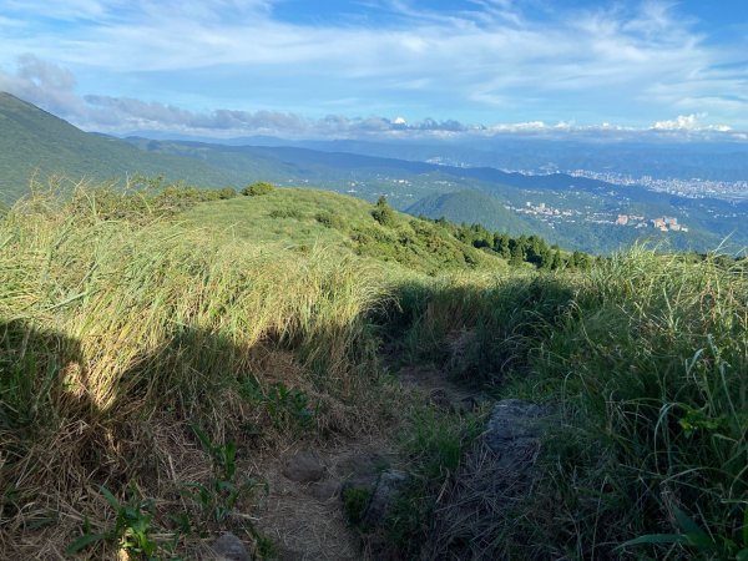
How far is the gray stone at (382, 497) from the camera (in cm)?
294.9
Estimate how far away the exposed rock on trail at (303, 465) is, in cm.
352.9
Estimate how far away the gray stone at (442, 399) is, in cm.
493.4
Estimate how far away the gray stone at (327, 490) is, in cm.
342.6
